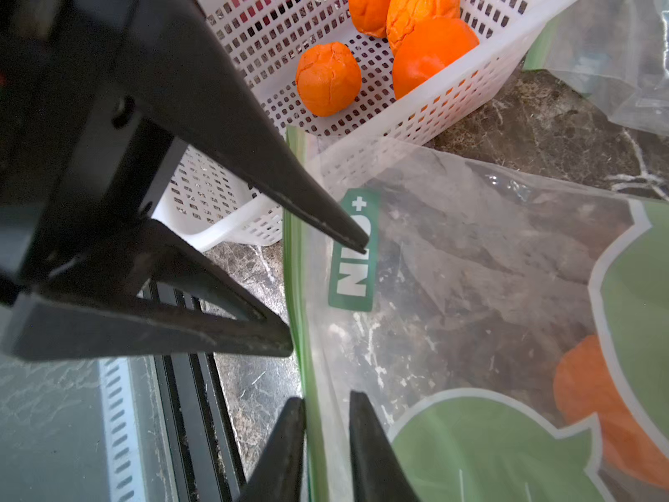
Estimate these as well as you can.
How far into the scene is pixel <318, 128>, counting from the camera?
Maybe 31.7 cm.
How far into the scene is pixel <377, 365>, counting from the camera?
Maybe 22.4 cm.
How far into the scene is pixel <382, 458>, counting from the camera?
Maybe 6.7 cm.
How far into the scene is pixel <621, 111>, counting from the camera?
Maybe 22.9 cm.
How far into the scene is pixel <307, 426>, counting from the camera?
Maybe 8.5 cm.
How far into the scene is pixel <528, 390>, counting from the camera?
Maybe 19.9 cm.
